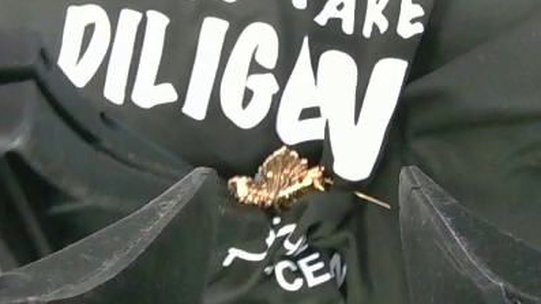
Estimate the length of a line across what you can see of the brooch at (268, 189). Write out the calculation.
True size ≈ 3.0 cm
Endpoints: (245, 204), (308, 166)
Size in pixels = √((308 − 245)² + (204 − 166)²) = 74 px
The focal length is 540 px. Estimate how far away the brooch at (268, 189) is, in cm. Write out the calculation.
Distance = focal length × true size ÷ size in pixels = 540 × 3.0 ÷ 74 = 21.9 cm
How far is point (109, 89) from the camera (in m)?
0.270
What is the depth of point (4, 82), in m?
0.145
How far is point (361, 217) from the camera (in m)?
0.214
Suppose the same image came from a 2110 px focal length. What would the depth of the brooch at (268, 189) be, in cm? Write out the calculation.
Distance = focal length × true size ÷ size in pixels = 2110 × 3.0 ÷ 74 = 85.5 cm
